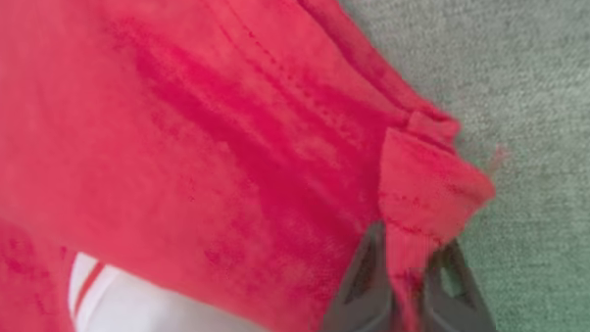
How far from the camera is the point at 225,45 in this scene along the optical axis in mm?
118

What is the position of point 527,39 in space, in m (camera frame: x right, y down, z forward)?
(0.047, -0.026, 0.092)

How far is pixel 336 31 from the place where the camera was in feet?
0.352

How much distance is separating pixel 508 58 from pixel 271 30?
0.052 metres

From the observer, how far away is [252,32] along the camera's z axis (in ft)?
0.372

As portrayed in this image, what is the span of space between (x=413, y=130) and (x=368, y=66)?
0.059 ft

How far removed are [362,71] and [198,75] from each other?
0.041 metres

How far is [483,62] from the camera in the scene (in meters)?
0.097

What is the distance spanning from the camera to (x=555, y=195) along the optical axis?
0.299ft

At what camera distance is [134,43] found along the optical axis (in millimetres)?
131

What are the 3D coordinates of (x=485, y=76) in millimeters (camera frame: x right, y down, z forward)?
(40, -19, 97)

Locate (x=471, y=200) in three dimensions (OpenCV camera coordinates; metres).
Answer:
(0.034, 0.007, 0.090)

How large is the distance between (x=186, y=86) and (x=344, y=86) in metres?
0.041

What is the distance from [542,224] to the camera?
0.093 m

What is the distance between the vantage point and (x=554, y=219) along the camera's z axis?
92 mm

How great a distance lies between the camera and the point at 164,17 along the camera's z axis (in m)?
0.126

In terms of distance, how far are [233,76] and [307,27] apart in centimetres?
2.1

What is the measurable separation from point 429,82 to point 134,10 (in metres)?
0.077
